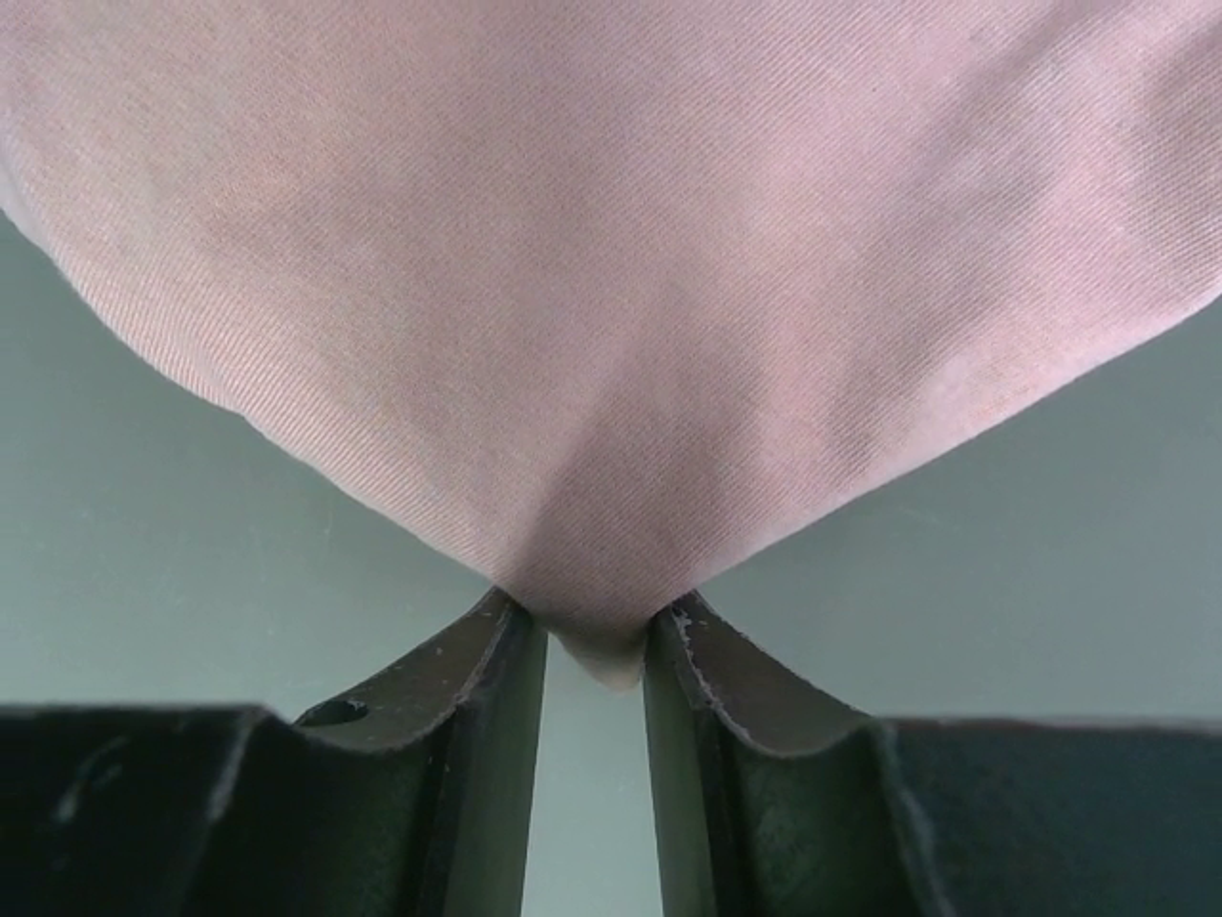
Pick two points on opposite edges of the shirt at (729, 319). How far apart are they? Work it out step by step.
Real size ≈ 15.6 cm
Edge pixels: (100, 319), (1186, 319)
Size in the image = 1186 - 100 = 1086 px
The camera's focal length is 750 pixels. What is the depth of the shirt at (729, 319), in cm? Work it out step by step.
Depth = focal length · real size / size in the image = 750 · 15.6 / 1086 = 10.8 cm
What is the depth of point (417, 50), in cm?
9.2
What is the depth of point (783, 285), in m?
0.105
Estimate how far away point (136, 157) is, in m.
0.095
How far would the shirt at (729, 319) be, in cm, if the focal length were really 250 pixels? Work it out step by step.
Depth = focal length · real size / size in the image = 250 · 15.6 / 1086 = 3.6 cm
